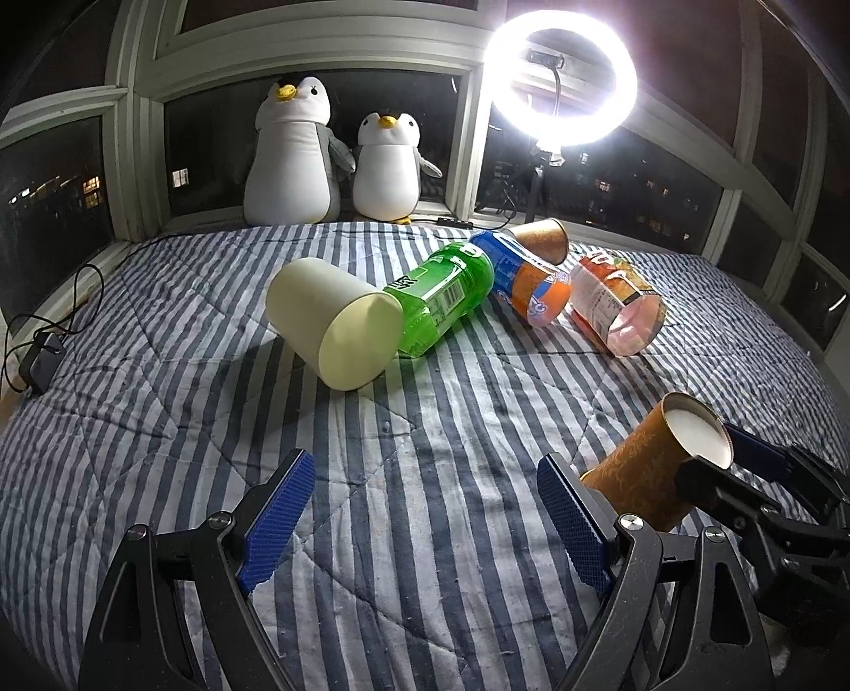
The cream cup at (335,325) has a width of 0.067 meters.
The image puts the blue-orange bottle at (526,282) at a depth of 0.294 meters.
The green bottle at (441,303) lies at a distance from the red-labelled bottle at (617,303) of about 0.169 meters.
